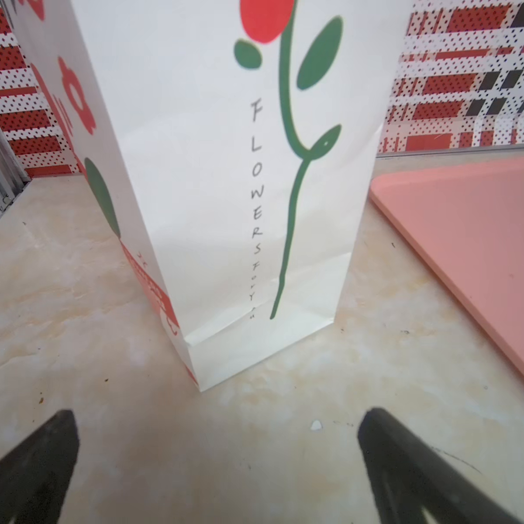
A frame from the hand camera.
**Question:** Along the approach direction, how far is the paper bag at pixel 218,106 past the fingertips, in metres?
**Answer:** Only counting the approach direction, the paper bag at pixel 218,106 is forward of the fingertip plane by 0.036 m.

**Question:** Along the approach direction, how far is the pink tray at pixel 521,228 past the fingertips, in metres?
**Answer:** Only counting the approach direction, the pink tray at pixel 521,228 is forward of the fingertip plane by 0.201 m.

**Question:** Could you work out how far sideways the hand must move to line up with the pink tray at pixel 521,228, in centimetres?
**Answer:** The sideways correction needed to align the end effector with the pink tray at pixel 521,228 is 29.4 cm to the right.

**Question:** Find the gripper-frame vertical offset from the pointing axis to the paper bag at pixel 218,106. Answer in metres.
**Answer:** The up/down offset of the paper bag at pixel 218,106 from the tool axis, in the gripper's own frame, is 0.087 m up.

